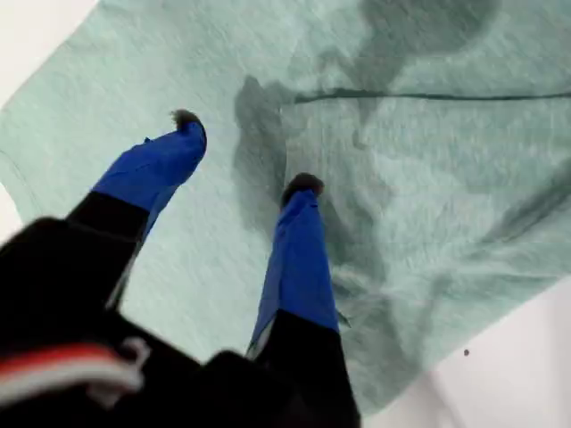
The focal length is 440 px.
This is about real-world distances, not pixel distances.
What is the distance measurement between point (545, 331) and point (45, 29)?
0.301m

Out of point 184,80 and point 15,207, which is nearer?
point 184,80

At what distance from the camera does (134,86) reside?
239 mm

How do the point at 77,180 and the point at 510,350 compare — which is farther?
the point at 77,180

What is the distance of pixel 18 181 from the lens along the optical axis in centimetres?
30.5

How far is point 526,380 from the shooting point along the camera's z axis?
0.629ft

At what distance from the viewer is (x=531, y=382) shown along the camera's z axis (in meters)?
0.191

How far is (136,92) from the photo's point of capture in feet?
0.785

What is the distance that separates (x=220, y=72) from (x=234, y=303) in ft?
0.425

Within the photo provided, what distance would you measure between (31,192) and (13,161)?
23mm

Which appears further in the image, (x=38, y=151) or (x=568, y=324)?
(x=38, y=151)

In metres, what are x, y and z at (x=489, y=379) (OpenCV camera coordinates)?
(0.093, 0.074, 0.198)

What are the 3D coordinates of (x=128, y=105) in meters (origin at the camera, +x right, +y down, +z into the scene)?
(-0.086, -0.060, 0.244)

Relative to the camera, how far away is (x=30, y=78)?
10.64 inches

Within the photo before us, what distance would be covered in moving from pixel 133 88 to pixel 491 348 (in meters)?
0.219

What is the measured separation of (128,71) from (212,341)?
0.548 feet

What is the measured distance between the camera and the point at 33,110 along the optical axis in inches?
10.95

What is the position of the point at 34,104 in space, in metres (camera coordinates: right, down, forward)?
(-0.155, -0.069, 0.276)

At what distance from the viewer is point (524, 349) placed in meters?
0.188

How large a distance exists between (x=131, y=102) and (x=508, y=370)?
0.229m

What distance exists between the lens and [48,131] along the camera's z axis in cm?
27.8
